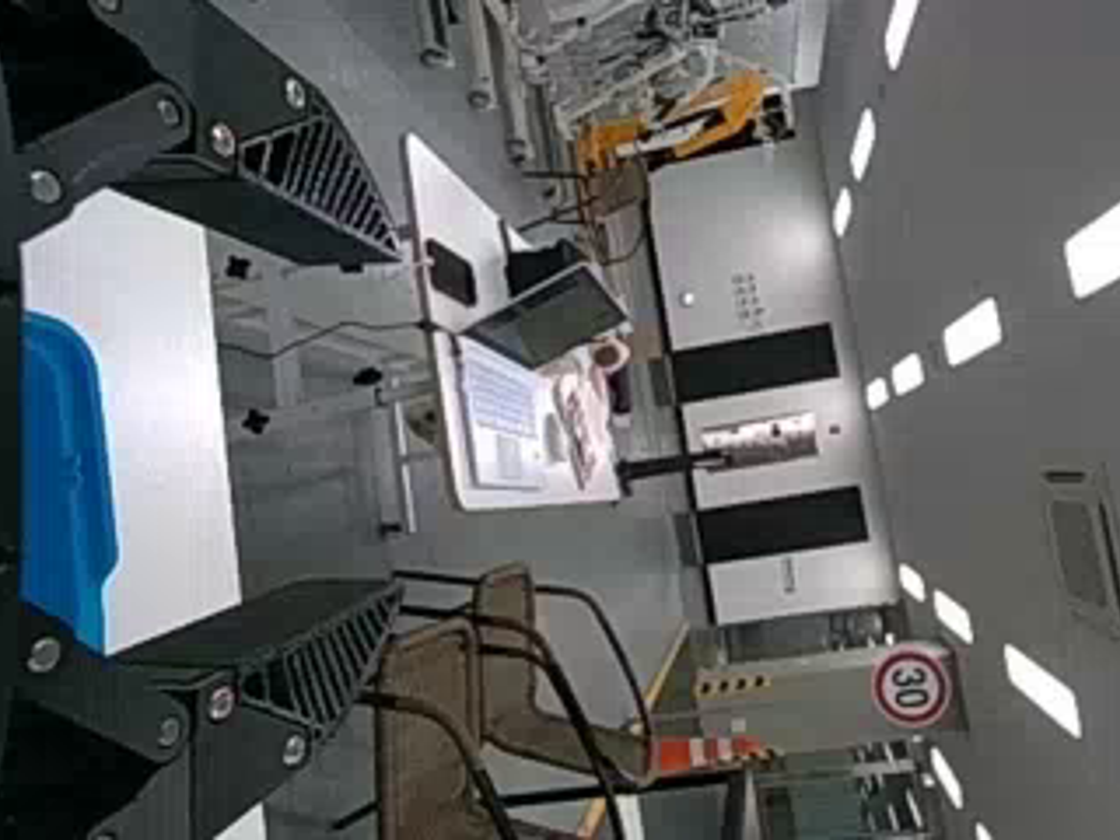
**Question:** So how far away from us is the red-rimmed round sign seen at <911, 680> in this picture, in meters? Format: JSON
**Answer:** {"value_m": 4.563}

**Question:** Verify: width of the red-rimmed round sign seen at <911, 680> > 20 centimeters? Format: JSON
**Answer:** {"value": true}

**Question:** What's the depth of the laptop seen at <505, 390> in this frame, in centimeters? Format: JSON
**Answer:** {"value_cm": 136.6}

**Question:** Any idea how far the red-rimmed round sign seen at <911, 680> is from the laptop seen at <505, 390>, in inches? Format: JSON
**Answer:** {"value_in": 158.2}

